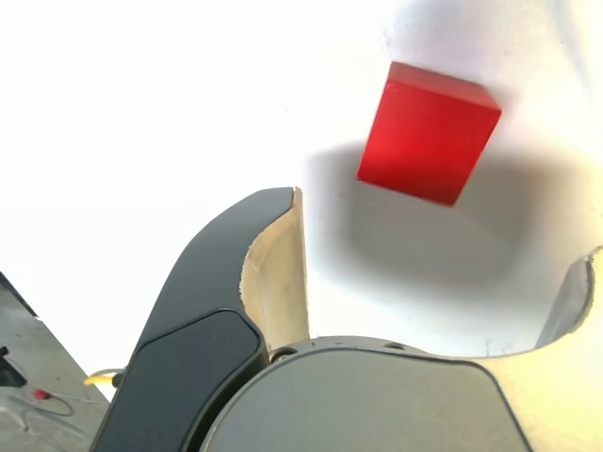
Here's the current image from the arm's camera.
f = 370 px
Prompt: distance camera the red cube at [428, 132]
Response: That's 5.2 inches.

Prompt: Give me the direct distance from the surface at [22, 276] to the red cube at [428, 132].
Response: It's about 13.8 inches.

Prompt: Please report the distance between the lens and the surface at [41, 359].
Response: It's roughly 79.0 inches from the lens.

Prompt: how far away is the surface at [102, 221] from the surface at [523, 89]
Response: The distance is about 10.2 inches.

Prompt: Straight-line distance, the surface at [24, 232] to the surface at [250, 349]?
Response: Just about 11.8 inches.

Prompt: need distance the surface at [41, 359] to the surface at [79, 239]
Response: Looks like 88.8 inches.

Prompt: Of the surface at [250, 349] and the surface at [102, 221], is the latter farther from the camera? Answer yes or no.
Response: Yes.

